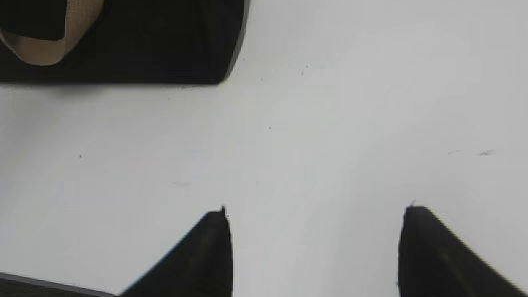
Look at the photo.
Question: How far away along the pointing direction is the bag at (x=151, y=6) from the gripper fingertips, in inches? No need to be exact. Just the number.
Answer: 11

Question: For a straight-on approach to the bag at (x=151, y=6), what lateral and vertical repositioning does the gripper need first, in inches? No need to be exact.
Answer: 5 to the left, 1 up

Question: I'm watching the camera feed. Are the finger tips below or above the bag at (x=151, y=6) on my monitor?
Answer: below

